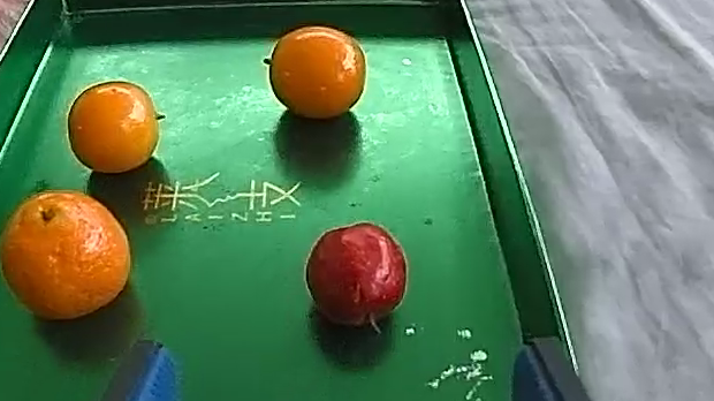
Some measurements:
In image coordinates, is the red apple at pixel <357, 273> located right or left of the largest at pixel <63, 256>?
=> right
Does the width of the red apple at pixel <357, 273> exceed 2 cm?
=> yes
